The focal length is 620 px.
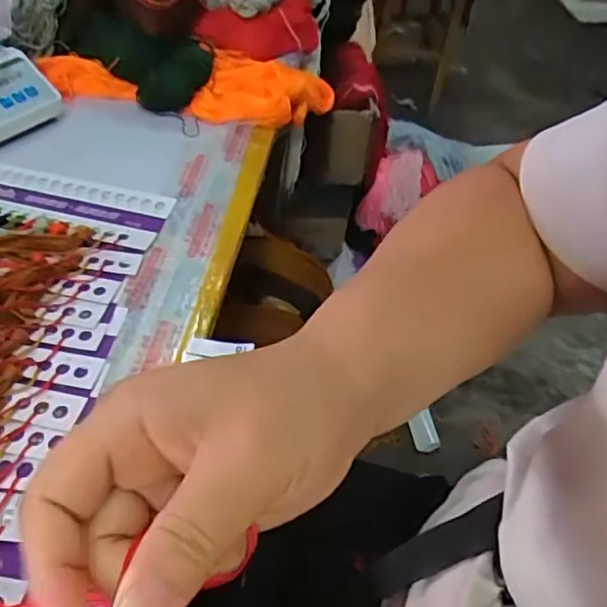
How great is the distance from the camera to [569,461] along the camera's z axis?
0.961 ft

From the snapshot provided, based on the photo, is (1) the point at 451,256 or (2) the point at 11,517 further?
(2) the point at 11,517

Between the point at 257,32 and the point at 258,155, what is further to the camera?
the point at 257,32

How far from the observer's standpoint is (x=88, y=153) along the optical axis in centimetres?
60.0

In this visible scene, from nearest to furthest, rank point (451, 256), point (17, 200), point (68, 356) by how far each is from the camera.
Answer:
point (451, 256)
point (68, 356)
point (17, 200)

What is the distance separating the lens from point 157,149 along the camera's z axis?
628 mm

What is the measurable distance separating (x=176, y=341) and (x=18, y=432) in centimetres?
12.8

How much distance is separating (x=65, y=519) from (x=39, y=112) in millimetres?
552

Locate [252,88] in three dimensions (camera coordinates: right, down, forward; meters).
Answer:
(-0.060, -0.246, 0.693)

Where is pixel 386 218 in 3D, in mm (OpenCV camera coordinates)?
(184, -196, 1444)

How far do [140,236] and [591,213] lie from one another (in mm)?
350

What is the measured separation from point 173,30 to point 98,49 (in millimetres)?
95

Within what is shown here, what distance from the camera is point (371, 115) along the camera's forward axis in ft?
3.926

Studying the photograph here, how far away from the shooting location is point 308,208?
1353 mm

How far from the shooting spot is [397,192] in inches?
56.29

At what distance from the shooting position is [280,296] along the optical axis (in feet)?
2.962

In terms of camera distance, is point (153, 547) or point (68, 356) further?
point (68, 356)

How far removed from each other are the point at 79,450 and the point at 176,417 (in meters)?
0.031

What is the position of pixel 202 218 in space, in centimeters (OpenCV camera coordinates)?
(-9.5, -7.9, 56.5)

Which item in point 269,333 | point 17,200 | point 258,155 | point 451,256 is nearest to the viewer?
point 451,256

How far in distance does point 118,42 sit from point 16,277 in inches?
13.84

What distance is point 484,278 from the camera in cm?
31.2

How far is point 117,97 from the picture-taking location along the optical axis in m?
0.681
